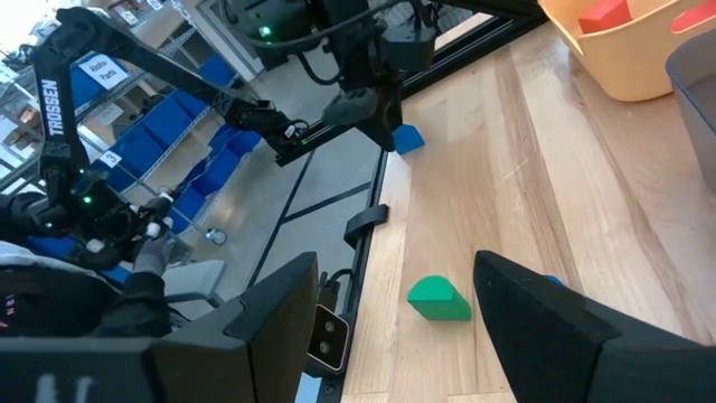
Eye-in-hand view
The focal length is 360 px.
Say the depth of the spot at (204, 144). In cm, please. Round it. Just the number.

321

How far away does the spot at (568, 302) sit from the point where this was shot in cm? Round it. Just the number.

7

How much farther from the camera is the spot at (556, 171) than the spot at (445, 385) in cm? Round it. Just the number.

6

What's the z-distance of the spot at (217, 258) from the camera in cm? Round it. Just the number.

275

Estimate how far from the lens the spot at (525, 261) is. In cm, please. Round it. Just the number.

26

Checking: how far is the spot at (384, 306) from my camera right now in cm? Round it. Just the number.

32

